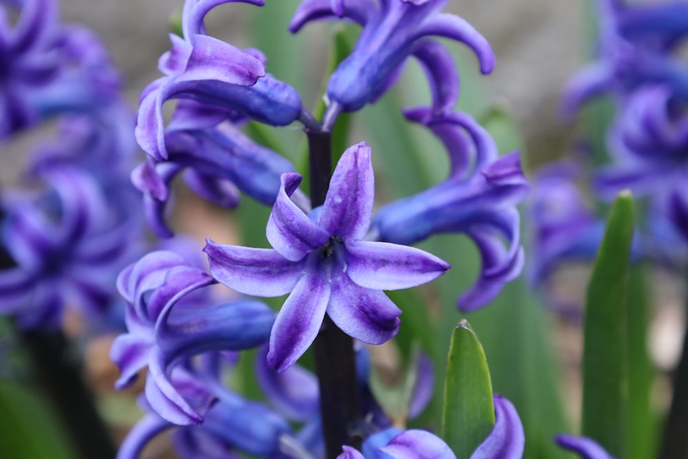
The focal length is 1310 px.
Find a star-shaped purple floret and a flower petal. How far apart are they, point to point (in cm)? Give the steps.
Star-shaped purple floret: at (325, 264), depth ≈ 18.7 cm
Flower petal: at (391, 265), depth ≈ 17.9 cm
Difference across the image ≈ 0.9 cm
Depth difference = 18.7 - 17.9 = 0.8 cm
Distance = √(difference across the image² + depth difference²) = √(0.9² + 0.8²) = 1.2 cm
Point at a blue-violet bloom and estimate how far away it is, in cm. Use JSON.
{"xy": [465, 204], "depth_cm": 21.3}
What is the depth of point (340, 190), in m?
0.177
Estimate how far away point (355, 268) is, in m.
0.182
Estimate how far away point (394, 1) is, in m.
0.205
